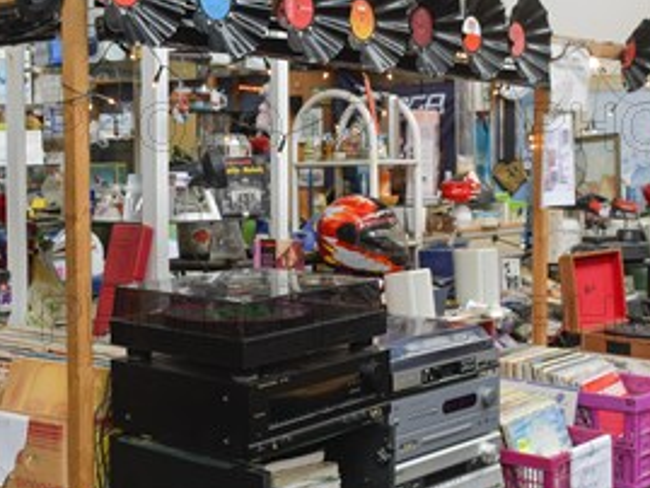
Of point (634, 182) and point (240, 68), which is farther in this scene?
point (634, 182)

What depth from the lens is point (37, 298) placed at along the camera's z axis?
2701 millimetres

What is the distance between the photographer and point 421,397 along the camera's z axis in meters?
2.18

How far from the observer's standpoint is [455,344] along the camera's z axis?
2.26 metres

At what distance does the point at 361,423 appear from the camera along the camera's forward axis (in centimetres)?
196

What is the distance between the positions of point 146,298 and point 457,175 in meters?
4.12

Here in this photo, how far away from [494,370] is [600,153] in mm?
6438

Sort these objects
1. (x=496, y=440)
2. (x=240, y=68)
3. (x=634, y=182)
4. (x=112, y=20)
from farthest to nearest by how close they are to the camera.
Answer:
(x=634, y=182) → (x=240, y=68) → (x=496, y=440) → (x=112, y=20)

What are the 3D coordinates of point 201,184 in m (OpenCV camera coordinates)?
(-0.50, -0.24, 4.03)

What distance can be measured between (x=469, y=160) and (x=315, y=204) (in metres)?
1.48

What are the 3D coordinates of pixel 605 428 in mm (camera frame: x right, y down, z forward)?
(786, 518, 2867)

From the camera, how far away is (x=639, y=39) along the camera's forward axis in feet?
12.4

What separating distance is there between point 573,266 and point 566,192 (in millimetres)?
291

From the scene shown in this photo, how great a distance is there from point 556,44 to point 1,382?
2.35 meters

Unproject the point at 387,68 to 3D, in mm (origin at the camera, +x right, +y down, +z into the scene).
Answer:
(164, -461, 2622)

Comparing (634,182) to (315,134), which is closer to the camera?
(315,134)

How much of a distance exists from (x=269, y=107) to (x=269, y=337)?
2.30 metres

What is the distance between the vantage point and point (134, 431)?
6.27ft

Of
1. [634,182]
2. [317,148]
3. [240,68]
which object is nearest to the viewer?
[317,148]

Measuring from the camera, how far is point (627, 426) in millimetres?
2840

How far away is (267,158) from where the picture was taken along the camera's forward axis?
469cm

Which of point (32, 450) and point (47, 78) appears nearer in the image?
point (32, 450)

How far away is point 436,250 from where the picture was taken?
14.6 ft
